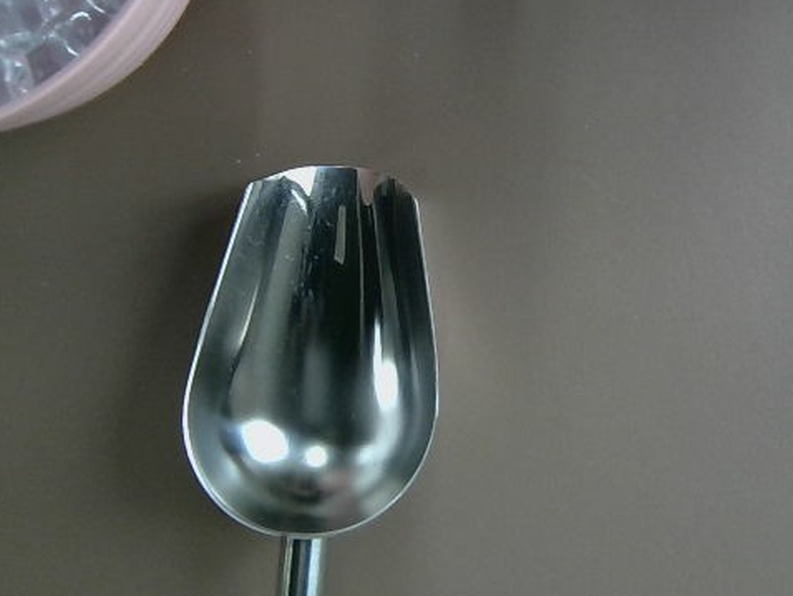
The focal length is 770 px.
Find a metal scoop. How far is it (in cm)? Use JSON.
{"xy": [309, 419], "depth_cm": 31.1}
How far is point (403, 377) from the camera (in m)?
0.309
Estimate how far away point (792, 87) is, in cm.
33.6
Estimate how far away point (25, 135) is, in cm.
32.9
